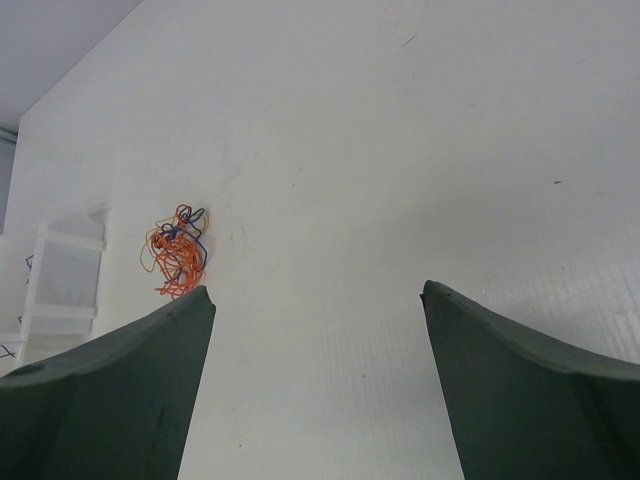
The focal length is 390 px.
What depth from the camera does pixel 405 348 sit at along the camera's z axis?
275mm

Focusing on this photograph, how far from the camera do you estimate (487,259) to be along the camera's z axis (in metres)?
0.257

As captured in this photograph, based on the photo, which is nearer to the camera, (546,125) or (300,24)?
(546,125)

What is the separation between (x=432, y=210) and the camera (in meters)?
0.285

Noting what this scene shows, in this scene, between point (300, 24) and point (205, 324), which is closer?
point (205, 324)

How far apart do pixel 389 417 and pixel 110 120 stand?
58.3 centimetres

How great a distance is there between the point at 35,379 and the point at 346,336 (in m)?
0.251

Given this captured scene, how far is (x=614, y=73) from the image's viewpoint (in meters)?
0.240

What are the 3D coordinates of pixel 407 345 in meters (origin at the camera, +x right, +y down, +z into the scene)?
(0.061, 0.071, 0.275)

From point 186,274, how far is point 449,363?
341 mm

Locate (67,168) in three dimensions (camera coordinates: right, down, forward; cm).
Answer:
(-42.3, -12.8, 64.4)

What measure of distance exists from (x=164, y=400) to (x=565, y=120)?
0.276 metres

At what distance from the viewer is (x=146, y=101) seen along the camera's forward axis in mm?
548

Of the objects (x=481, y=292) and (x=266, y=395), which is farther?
(x=266, y=395)

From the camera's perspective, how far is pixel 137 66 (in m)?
0.586

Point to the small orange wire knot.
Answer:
(178, 255)

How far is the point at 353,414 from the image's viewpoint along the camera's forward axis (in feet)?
0.937

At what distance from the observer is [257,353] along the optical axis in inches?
13.61
